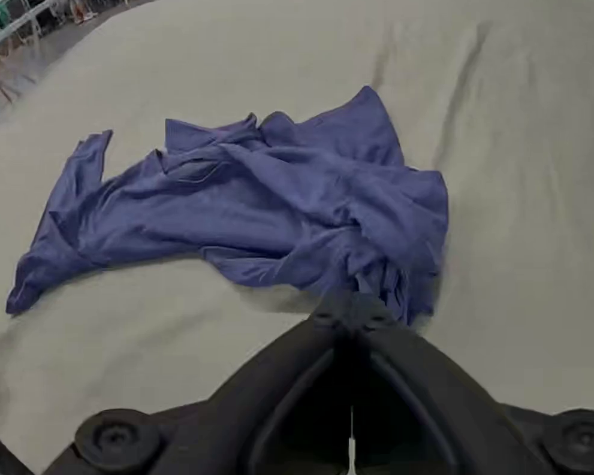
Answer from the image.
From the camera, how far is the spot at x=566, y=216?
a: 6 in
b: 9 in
b: 9 in
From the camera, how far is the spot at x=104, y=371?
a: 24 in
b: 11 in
b: 11 in
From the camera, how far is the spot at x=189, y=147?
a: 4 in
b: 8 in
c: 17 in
c: 17 in
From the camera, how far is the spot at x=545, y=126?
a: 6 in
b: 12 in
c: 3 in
b: 12 in
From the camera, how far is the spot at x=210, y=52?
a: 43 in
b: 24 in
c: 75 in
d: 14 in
b: 24 in
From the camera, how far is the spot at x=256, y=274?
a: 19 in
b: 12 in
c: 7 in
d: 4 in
b: 12 in
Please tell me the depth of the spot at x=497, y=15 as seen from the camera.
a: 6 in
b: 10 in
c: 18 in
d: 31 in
c: 18 in
